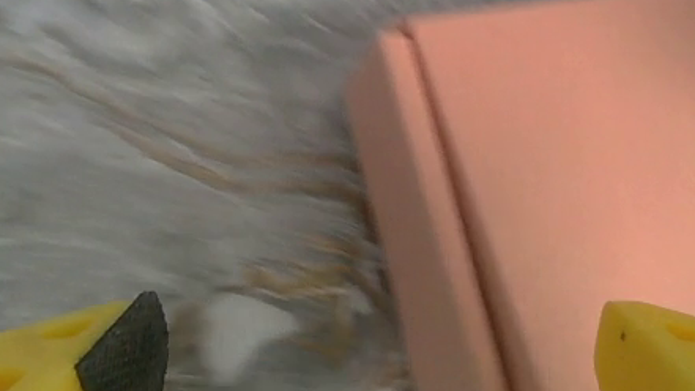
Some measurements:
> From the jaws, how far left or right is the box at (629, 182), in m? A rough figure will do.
That's 0.05 m to the right.
